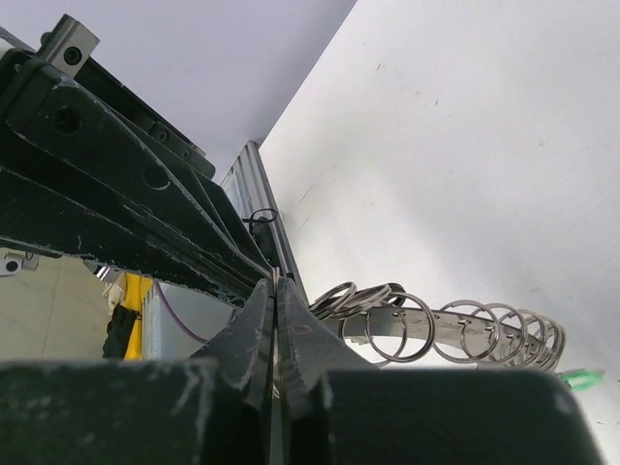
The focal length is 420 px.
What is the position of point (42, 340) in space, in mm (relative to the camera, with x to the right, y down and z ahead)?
(-1626, 655, 2403)

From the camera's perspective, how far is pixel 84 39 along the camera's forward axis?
0.128 meters

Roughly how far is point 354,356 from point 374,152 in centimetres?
46.6

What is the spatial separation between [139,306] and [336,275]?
229.2 cm

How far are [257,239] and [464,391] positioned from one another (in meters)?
0.651

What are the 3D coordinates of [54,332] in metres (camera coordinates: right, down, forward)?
(-1.593, 0.625, 2.478)

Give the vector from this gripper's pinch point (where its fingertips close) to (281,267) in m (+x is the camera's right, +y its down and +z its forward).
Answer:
(-0.031, 0.033, 0.465)

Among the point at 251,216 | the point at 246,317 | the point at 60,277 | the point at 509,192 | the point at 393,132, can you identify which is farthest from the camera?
the point at 60,277

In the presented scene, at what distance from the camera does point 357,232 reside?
50.6 centimetres

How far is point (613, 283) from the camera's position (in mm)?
288

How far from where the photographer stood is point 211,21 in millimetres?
650

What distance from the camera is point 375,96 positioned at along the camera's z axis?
0.552m

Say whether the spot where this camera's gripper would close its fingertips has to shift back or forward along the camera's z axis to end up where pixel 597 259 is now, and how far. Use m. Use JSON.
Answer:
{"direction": "forward", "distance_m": 0.151}

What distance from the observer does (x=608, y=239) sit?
0.298 m

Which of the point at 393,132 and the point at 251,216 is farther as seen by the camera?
the point at 251,216

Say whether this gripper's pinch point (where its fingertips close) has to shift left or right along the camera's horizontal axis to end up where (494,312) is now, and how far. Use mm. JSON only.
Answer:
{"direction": "right", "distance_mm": 157}

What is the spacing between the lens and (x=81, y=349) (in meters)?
2.509

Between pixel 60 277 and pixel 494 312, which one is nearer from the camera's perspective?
pixel 494 312

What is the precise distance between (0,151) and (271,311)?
91mm

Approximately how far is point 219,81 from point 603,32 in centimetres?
55.8

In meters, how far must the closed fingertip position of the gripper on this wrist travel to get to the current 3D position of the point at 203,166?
0.076

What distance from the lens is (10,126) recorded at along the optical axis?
11.1cm

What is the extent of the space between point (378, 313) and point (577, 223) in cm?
23.1

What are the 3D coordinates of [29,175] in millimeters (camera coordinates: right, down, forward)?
(-83, -17, 118)

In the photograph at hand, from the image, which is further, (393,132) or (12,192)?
(393,132)

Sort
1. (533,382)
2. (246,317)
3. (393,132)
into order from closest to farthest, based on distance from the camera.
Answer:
(533,382)
(246,317)
(393,132)

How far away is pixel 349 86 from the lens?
60.8cm
